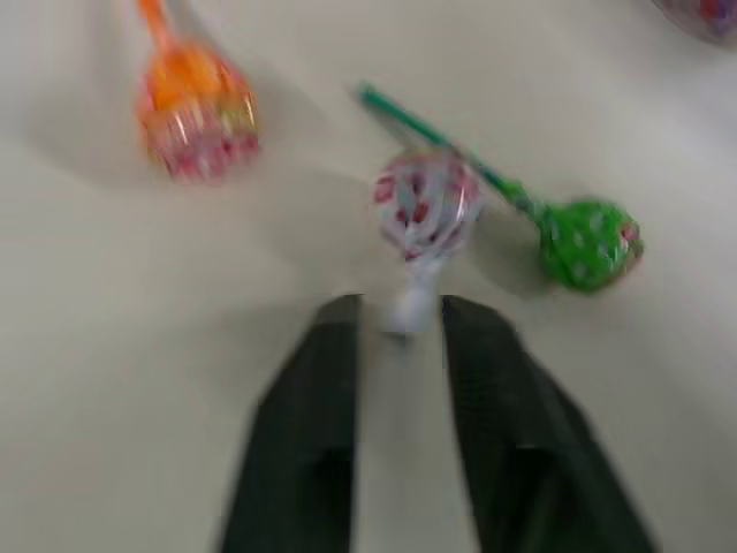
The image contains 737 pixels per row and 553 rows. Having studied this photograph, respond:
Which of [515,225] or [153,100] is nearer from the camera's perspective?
[153,100]

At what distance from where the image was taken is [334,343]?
0.075 meters

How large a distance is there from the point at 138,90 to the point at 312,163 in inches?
1.74

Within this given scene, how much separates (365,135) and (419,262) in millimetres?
46

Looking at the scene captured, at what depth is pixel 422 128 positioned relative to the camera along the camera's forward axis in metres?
0.126

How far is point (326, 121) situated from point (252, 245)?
1.61 inches

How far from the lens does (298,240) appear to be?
0.108 m

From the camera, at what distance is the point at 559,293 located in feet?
0.429

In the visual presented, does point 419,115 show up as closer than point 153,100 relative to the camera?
No

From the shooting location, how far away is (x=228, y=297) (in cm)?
9.9

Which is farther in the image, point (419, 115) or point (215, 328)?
point (419, 115)

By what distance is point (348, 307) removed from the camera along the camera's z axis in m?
0.087

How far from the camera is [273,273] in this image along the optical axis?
103mm

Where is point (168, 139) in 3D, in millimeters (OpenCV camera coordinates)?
(-43, -30, 97)

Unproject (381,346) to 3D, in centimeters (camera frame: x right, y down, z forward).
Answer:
(0.3, 1.5, 10.2)

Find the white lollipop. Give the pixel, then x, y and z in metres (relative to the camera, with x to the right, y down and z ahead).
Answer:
(425, 207), at (0.012, -0.015, 0.094)

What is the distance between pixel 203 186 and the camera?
4.17 inches

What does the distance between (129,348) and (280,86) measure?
7.5 centimetres
